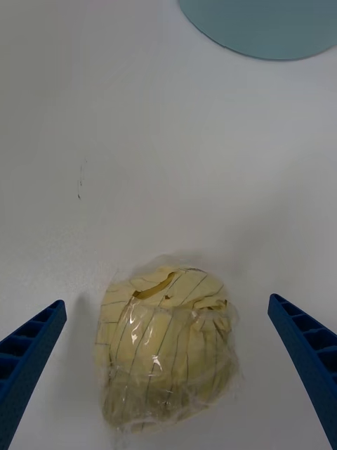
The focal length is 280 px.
[request] Range to the trash?
A: 9.5 cm
B: 6.3 cm
[reply] A: 9.5 cm
[request] narrower than 9 cm, the trash?
A: No
B: Yes
[reply] B: Yes
